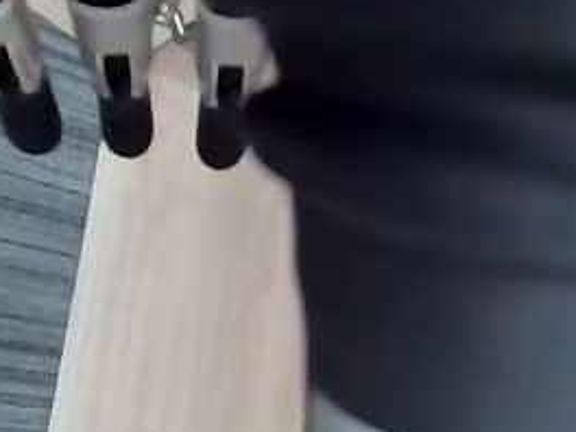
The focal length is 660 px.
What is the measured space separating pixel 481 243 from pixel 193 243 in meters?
0.577

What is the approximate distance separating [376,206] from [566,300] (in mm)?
21

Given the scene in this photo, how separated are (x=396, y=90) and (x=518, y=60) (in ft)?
0.036

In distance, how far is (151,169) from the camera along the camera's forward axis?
613 millimetres

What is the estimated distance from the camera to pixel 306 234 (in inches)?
3.02

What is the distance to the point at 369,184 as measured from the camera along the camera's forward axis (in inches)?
2.59

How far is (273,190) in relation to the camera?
2.272 ft

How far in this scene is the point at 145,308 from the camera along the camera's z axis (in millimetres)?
591

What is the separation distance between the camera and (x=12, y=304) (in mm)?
578

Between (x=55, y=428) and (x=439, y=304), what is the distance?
57.9cm

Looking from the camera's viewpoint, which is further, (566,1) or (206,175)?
(206,175)

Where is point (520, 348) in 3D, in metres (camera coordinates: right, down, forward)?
(0.023, 0.014, 0.069)

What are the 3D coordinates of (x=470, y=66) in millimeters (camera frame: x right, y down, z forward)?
(12, -10, 48)

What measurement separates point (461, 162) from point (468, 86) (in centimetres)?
1.4

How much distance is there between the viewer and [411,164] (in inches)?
2.53

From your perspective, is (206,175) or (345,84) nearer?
(345,84)

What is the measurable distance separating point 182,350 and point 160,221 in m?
0.124

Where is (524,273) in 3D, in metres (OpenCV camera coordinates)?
(0.022, 0.006, 0.066)

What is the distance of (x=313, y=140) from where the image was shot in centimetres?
6.9

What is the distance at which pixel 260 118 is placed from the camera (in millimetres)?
74
